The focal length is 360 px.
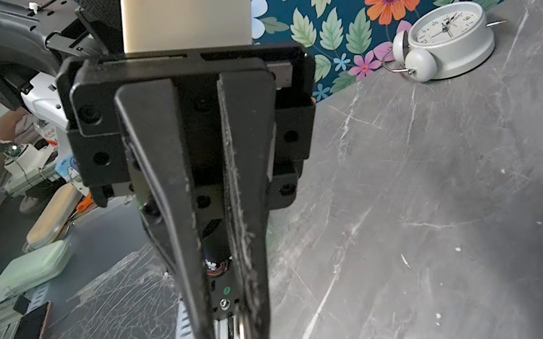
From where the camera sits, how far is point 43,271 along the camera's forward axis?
0.68m

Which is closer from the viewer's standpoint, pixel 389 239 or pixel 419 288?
pixel 419 288

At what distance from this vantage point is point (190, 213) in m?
0.10

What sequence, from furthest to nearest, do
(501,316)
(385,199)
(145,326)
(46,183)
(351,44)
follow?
(46,183) > (351,44) > (145,326) > (385,199) > (501,316)

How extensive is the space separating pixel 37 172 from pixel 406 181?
3.918 ft

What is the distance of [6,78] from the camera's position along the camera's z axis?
14.79 inches

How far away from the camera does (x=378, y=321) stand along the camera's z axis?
36.4 centimetres

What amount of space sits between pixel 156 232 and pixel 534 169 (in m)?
0.42

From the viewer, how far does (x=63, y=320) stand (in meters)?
0.59

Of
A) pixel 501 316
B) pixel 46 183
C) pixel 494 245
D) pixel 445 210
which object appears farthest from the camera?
pixel 46 183

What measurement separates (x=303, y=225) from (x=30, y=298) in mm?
591

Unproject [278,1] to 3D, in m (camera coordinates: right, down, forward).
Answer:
(0.011, -0.285, 0.651)

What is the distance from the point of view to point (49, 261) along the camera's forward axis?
26.64 inches

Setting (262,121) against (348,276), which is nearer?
(262,121)

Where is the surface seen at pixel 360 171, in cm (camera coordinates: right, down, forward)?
(12.4, 0.2, 51.2)

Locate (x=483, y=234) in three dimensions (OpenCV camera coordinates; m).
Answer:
(0.210, 0.061, 0.375)

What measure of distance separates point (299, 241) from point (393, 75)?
327 millimetres

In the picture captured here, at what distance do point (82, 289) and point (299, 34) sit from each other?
0.60m

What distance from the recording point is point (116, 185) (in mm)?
157

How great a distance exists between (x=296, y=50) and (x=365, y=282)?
12.07 inches

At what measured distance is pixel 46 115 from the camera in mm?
385

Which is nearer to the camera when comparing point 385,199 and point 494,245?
point 494,245

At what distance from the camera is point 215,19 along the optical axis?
0.13 metres
